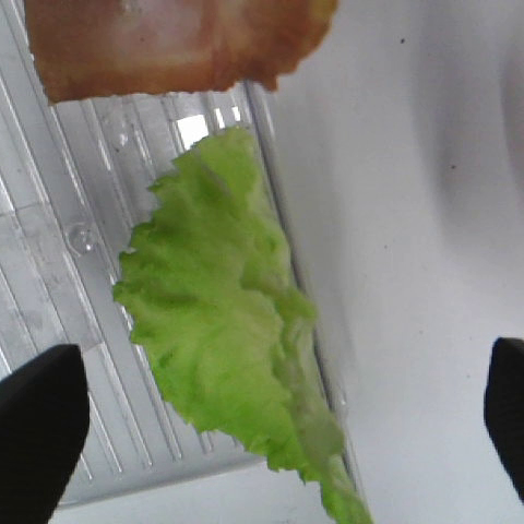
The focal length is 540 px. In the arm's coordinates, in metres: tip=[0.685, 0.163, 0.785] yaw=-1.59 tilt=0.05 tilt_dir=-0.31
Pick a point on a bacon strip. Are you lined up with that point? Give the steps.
Bacon strip: pixel (168, 43)
Going straight down, the gripper lands at: (280, 284)
Offset right in the image ~ -0.030 m
Offset up in the image ~ 0.071 m
Image right, in the arm's axes = (cos(yaw), sin(yaw)) = (cos(-1.59), sin(-1.59)) = (-0.019, -1.000)
Image up, in the arm's axes = (-sin(yaw), cos(yaw)) = (1.000, -0.019)
Move = offset right * image right + offset up * image up = -0.030 * (-0.019, -1.000) + 0.071 * (1.000, -0.019) = (0.072, 0.029) m
Goal = tip + move = (0.685, 0.163) + (0.072, 0.029) = (0.757, 0.192) m
Length of the move = sqrt(0.072**2 + 0.029**2) = 0.078 m
Lined up (within 0.02 m)? 0.078 >= 0.02, so no
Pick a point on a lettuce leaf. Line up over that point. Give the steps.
Lettuce leaf: pixel (229, 329)
Going straight down, the gripper lands at: (280, 284)
Offset right in the image ~ -0.015 m
Offset up in the image ~ -0.010 m
Image right, in the arm's axes = (cos(yaw), sin(yaw)) = (cos(-1.59), sin(-1.59)) = (-0.019, -1.000)
Image up, in the arm's axes = (-sin(yaw), cos(yaw)) = (1.000, -0.019)
Move = offset right * image right + offset up * image up = -0.015 * (-0.019, -1.000) + (-0.010) * (1.000, -0.019) = (-0.010, 0.015) m
Goal = tip + move = (0.685, 0.163) + (-0.010, 0.015) = (0.675, 0.178) m
Length of the move = sqrt((-0.010)**2 + 0.015**2) = 0.018 m
Lined up before the move (within 0.02 m)? 0.018 < 0.02, so yes
